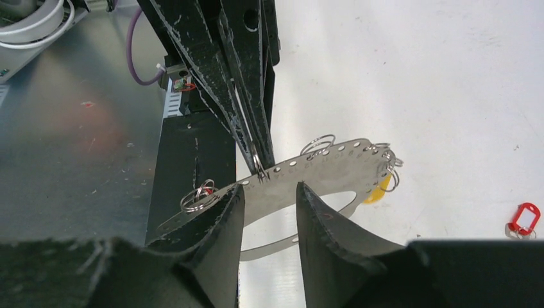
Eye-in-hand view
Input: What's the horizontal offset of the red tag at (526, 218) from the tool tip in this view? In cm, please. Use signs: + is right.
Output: 31.7
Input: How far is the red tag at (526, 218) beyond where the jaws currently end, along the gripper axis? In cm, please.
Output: 7.6
